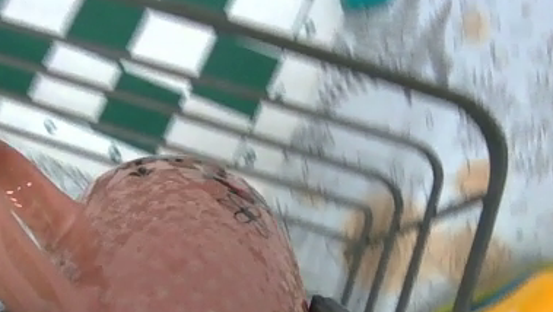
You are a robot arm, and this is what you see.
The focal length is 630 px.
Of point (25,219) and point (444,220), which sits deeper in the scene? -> It's point (444,220).
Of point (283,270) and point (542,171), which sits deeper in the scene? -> It's point (542,171).
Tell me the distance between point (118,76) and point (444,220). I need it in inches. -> About 7.0 inches, straight-line.
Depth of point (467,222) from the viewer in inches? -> Maybe 12.6 inches.
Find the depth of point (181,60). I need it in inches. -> It's 13.0 inches away.
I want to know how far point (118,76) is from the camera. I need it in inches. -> Its depth is about 12.7 inches.
